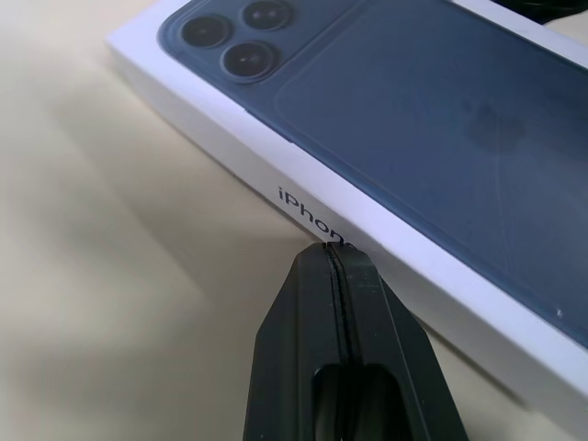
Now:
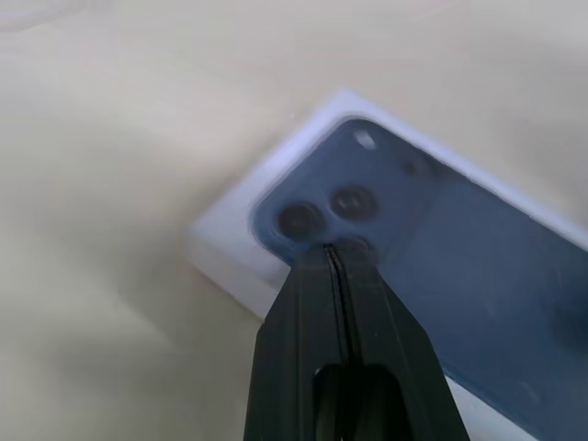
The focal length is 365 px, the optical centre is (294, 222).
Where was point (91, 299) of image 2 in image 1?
[116, 104]
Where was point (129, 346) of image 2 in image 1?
[148, 140]
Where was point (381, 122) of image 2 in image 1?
out of view
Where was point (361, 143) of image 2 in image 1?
out of view
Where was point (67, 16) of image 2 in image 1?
out of view
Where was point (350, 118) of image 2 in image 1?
out of view
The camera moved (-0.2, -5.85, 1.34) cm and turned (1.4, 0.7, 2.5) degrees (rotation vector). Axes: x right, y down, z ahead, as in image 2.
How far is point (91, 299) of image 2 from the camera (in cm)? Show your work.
Match in image 1: (116, 104)
Lens distortion: small
Corrected for the turn = (116, 104) rotated by (-1.4, -0.7, -2.5) degrees = (107, 121)
Disparity in y = 121 - 299 = -178 px
Pixels from centre = 121 - 222 = -101 px
Depth = (focal length * move down - pixels from centre * move ahead) / disparity = (365 * (-5.85) - (-101) * 1.34) / (-178) = (-2135.25 - (-135.34)) / (-178) = -1999.91 / (-178) = 11.2 cm
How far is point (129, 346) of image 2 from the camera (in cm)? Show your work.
Match in image 1: (148, 140)
Lens distortion: small
Corrected for the turn = (148, 140) rotated by (-1.4, -0.7, -2.5) degrees = (140, 155)
Disparity in y = 155 - 346 = -191 px
Pixels from centre = 155 - 222 = -67 px
Depth = (focal length * move down - pixels from centre * move ahead) / disparity = (365 * (-5.85) - (-67) * 1.34) / (-191) = (-2135.25 - (-89.78)) / (-191) = -2045.47 / (-191) = 10.7 cm
